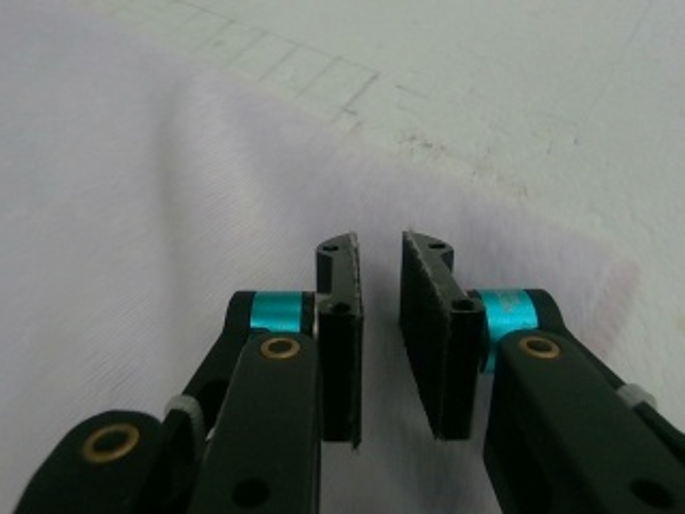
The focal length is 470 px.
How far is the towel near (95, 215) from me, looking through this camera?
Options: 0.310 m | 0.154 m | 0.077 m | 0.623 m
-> 0.154 m
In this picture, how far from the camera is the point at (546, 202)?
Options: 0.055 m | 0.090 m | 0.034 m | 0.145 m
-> 0.145 m
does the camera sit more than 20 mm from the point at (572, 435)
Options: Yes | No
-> Yes
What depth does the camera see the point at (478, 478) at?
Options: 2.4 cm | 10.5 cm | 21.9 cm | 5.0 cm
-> 10.5 cm
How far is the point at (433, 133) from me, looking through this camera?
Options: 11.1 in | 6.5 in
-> 6.5 in
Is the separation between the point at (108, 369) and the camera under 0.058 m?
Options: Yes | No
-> No
